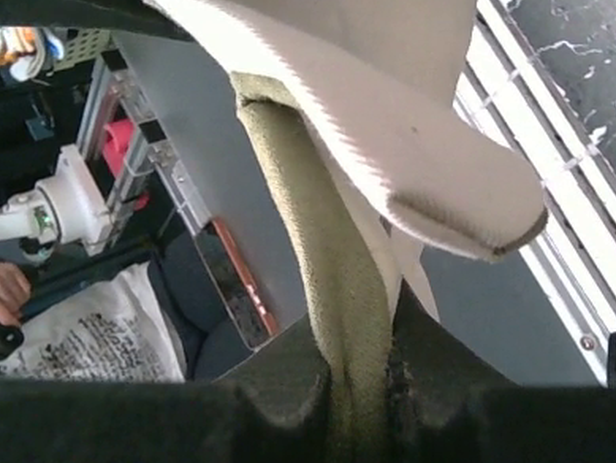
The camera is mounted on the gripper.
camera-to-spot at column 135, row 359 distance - 1048 millimetres
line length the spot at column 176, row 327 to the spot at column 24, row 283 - 244 millimetres
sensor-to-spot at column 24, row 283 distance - 1040 millimetres
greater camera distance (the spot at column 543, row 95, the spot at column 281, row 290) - the spot at column 281, row 290
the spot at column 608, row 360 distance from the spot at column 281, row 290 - 408 millimetres
